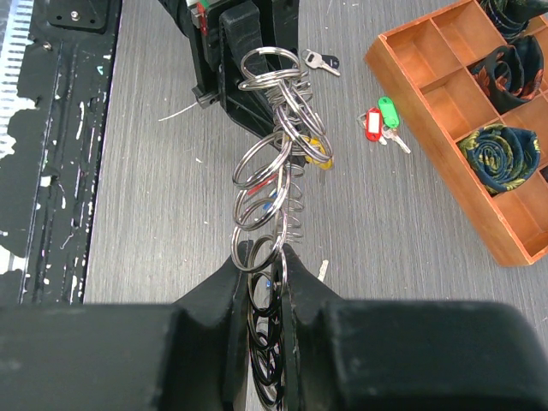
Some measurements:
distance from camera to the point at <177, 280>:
0.385 m
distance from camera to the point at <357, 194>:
0.440 m
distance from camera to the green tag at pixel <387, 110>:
0.470 m
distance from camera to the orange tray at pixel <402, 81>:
0.443 m
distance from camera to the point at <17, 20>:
0.423 m
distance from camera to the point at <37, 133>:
0.395 m
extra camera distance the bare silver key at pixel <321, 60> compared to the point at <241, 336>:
0.386 m
